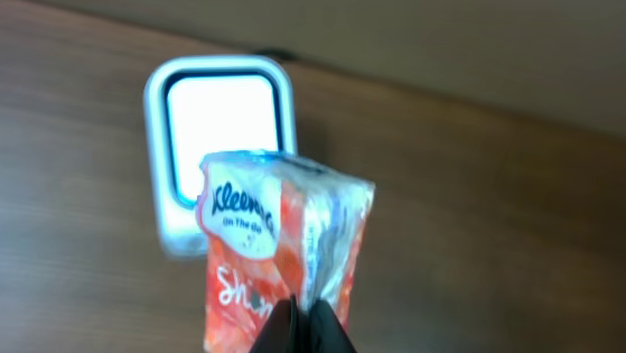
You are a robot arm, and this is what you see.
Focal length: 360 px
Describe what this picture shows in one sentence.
A dark gripper is at an orange-and-white Kleenex On The Go pack, which partly covers a white rounded-rectangular object with a bright face on a brown wooden surface.
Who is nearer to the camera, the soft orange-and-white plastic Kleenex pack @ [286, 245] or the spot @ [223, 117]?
In the comparison between the soft orange-and-white plastic Kleenex pack @ [286, 245] and the spot @ [223, 117], the closer to the camera is the soft orange-and-white plastic Kleenex pack.
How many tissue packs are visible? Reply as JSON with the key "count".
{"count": 1}
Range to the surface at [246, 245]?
The picture puts the surface at [246, 245] at a depth of 0.106 m.
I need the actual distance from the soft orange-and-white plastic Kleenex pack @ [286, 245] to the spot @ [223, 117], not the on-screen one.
The straight-line distance between the soft orange-and-white plastic Kleenex pack @ [286, 245] and the spot @ [223, 117] is 0.154 m.
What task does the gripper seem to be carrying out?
The gripper seems to be picking up or moving a tissue pack near a white rounded device on a wooden surface.
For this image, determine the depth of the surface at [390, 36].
In this image, the depth of the surface at [390, 36] is roughly 0.301 m.
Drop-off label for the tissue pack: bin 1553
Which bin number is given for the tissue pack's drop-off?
Bin 1553
